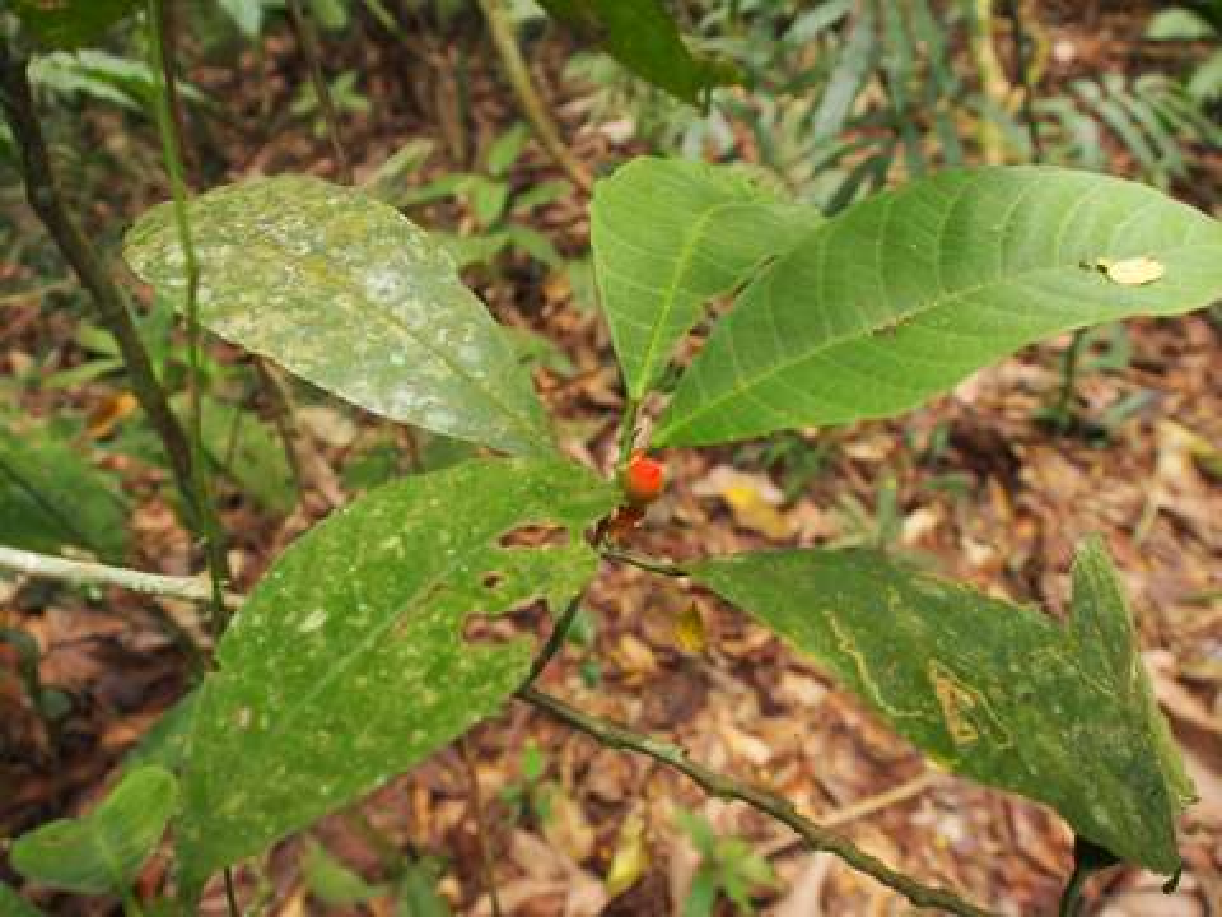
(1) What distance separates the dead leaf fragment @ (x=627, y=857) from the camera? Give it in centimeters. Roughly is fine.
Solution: About 75 cm
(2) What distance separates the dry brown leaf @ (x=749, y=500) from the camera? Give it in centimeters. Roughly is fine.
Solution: About 92 cm
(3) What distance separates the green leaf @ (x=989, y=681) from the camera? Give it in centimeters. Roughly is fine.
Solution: About 40 cm
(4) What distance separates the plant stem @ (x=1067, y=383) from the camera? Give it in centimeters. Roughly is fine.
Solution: About 93 cm
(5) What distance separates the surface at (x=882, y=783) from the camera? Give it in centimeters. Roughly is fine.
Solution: About 79 cm
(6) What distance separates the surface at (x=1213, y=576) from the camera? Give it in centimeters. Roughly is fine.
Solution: About 88 cm
